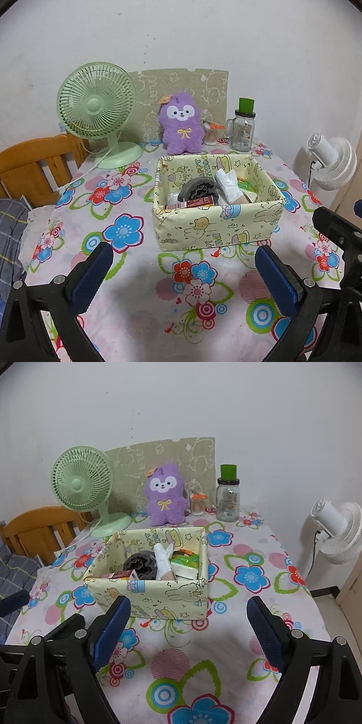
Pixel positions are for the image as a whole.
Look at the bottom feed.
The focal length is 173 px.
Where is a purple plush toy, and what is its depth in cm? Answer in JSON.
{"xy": [165, 498], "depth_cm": 53.5}
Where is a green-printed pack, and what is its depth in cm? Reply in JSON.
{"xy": [186, 563], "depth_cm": 30.3}
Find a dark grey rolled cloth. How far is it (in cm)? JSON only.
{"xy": [142, 563], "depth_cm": 30.3}
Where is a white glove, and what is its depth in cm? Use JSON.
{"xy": [164, 559], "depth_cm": 28.6}
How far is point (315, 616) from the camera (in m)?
0.244
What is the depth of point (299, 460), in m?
0.526
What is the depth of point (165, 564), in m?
0.282
